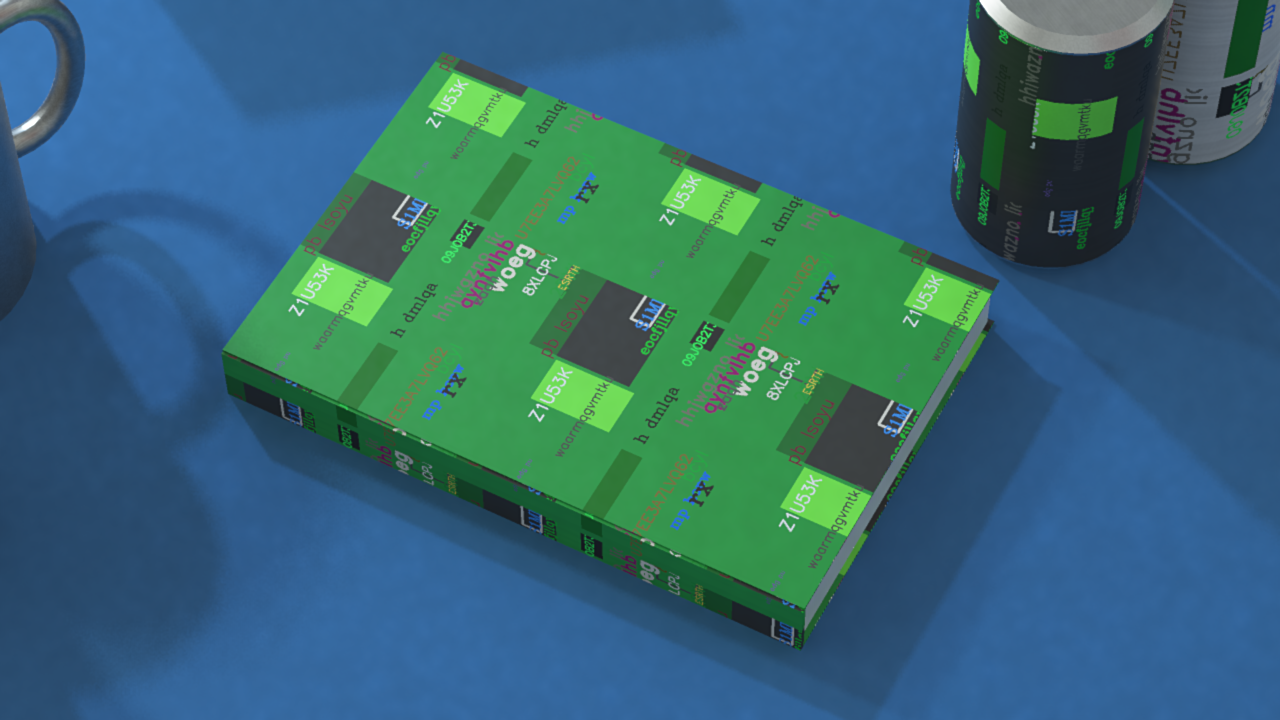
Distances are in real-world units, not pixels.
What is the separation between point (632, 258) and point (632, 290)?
1.4cm

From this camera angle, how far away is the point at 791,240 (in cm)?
123.7

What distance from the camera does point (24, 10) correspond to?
1211 mm

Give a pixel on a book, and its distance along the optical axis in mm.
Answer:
(615, 345), 1211 mm

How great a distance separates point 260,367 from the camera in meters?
1.207

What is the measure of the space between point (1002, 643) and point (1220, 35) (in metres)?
0.222

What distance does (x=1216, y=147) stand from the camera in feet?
4.185

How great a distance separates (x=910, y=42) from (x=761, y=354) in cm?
16.9

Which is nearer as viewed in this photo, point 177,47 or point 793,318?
point 793,318

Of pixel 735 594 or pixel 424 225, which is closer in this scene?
pixel 735 594

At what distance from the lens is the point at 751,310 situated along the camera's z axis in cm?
122.0

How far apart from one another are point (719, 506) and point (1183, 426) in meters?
0.166

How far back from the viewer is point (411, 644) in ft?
3.846

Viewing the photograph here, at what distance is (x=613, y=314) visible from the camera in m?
1.219

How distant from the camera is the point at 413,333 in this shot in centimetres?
121.5

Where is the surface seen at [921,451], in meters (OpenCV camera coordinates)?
(0.094, 0.031, 1.215)

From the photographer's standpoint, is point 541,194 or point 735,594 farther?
point 541,194

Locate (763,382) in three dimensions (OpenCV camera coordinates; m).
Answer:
(0.041, 0.007, 1.202)
